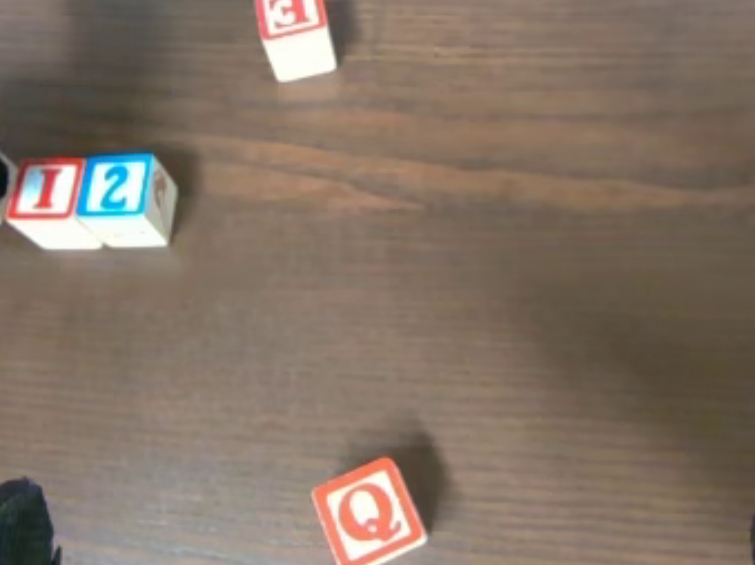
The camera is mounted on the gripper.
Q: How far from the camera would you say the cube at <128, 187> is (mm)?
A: 298 millimetres
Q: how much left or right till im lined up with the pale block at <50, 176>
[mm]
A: 146 millimetres left
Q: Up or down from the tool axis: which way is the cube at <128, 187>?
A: down
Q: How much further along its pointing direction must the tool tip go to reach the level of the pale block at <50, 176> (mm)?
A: 220 millimetres
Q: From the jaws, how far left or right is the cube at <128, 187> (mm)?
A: 110 millimetres left
